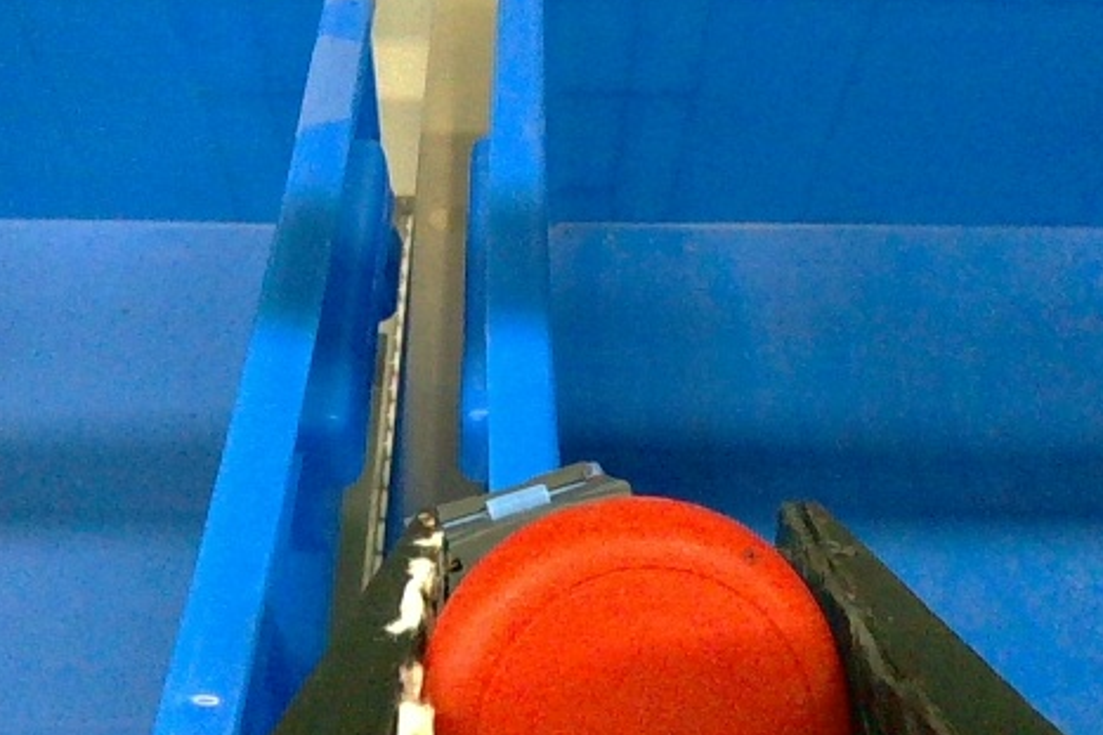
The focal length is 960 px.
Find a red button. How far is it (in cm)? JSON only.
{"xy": [631, 693], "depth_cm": 7.6}
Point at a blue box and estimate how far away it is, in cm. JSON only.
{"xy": [889, 95], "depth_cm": 39.8}
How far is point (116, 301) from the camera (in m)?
0.425
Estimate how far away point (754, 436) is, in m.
0.398
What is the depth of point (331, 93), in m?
0.281
